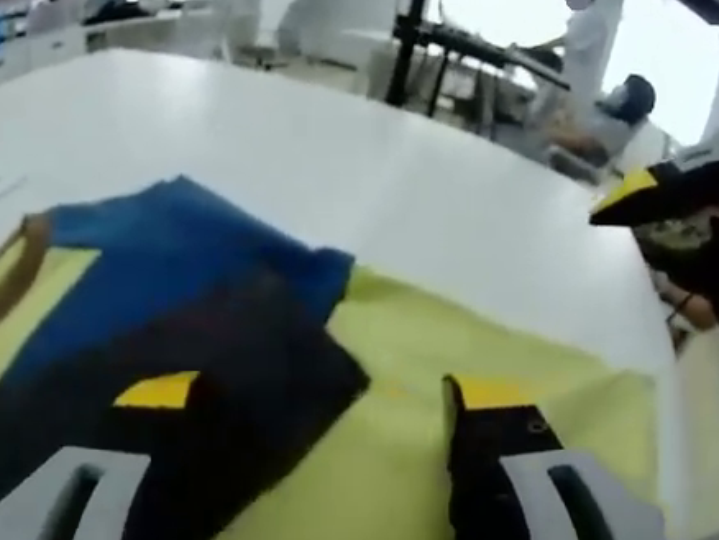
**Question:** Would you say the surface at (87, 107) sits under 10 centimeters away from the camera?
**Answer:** No.

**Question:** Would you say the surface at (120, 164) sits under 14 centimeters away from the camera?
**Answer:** No.

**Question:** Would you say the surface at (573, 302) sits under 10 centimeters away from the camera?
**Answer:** No.

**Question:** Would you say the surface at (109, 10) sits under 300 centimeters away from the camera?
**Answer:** Yes.

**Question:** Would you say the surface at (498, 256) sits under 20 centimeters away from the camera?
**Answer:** No.

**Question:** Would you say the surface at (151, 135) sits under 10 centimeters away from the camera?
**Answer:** No.

